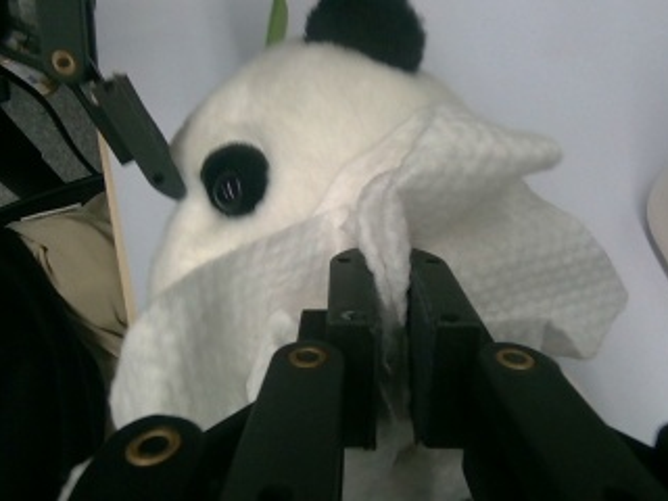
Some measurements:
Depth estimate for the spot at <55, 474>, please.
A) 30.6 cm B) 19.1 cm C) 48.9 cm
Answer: A)
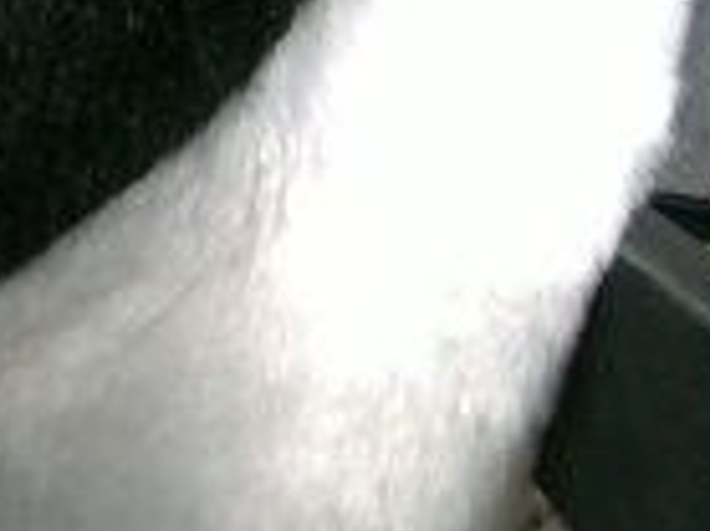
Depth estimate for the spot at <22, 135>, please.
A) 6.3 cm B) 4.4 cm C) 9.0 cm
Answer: A)
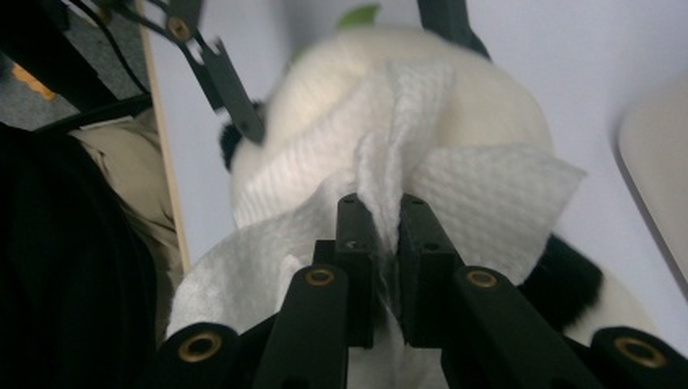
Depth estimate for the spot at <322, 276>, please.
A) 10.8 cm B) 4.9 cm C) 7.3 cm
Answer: C)
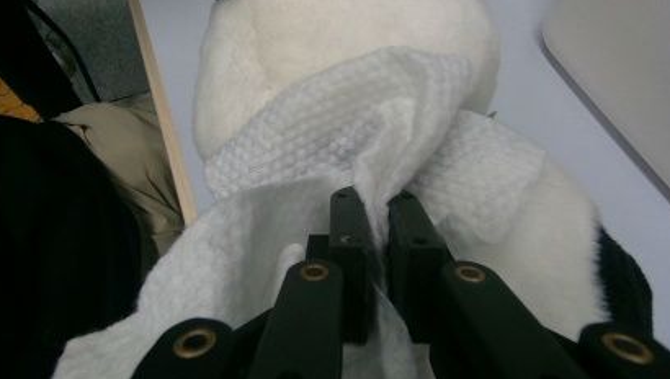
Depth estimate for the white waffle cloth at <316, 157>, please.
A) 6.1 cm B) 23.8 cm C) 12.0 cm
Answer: C)
